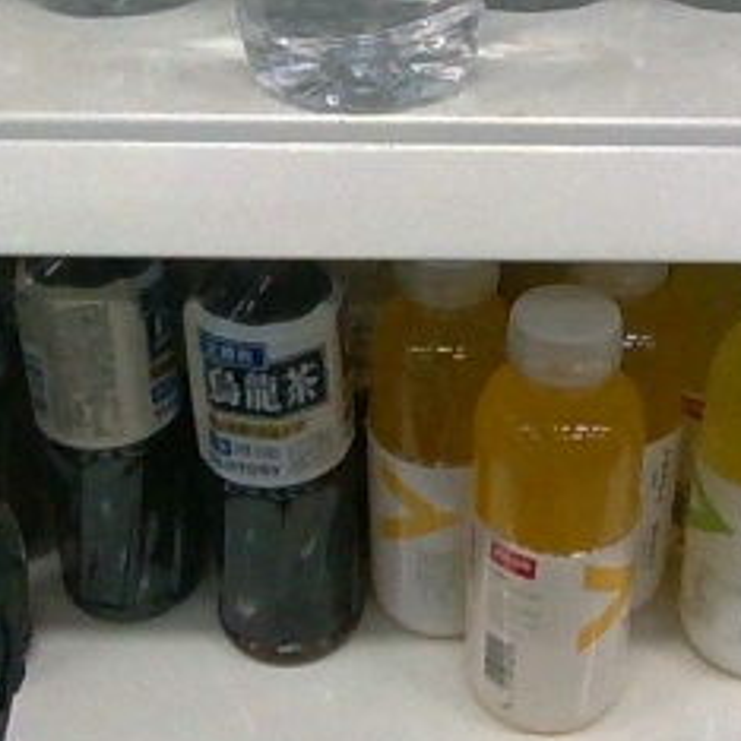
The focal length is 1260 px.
Prompt: Between the smooth white painted shelf and the yellow drink bottles, which is further from where the shot was taken? Tell me briefly.
Response: That's the yellow drink bottles.

Prompt: Looking at the picture, what's the actual width of the yellow drink bottles? Tell me briefly.
Response: Maybe 0.062 meters.

Prompt: The yellow drink bottles from the smooth white painted shelf, distance? Tell me briefly.
Response: I get 0.195 meters.

